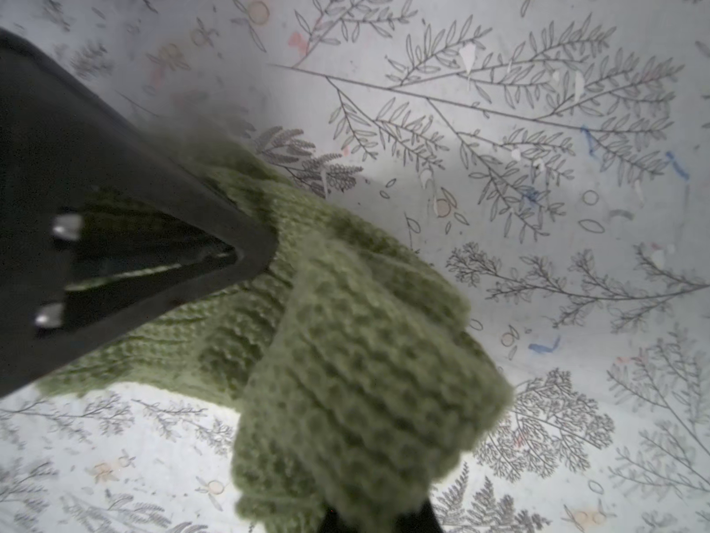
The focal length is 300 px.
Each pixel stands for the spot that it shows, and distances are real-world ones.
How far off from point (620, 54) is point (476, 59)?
57 millimetres

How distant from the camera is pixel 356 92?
0.417 ft

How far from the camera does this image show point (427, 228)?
13.2cm

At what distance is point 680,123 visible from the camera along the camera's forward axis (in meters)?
0.111

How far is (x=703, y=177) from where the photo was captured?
113 mm

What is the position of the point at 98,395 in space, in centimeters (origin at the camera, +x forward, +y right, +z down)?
(16.9, -13.5, 6.3)

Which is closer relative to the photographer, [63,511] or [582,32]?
[582,32]

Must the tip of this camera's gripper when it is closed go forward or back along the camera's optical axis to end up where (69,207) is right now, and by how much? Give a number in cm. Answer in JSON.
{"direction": "back", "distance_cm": 3.0}

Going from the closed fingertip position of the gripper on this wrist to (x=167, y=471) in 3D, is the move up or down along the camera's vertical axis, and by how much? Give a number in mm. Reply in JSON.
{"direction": "down", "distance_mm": 54}

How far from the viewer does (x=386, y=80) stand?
0.409 ft

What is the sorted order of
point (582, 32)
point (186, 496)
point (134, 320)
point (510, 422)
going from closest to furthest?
point (134, 320)
point (582, 32)
point (510, 422)
point (186, 496)

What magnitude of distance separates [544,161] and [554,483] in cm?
14.7

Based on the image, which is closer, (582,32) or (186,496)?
(582,32)

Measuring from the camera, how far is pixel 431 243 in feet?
0.435

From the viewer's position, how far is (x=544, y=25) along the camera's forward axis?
11.3cm

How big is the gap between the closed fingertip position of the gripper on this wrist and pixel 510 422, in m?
0.084

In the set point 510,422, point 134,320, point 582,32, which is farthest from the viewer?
point 510,422

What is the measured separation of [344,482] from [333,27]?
0.488 feet

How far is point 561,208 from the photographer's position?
0.401 ft

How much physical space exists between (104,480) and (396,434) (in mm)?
198

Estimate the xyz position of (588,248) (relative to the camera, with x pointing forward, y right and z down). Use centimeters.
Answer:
(12.3, 10.3, -0.7)

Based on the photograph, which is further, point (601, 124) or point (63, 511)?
point (63, 511)

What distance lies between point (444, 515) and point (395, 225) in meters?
0.143

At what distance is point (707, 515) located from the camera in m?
0.134

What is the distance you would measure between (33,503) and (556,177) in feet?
1.057

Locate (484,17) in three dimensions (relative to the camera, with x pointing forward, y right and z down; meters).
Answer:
(0.116, 0.052, -0.093)

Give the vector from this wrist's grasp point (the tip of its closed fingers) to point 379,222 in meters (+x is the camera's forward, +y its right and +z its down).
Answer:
(0.039, 0.003, -0.069)
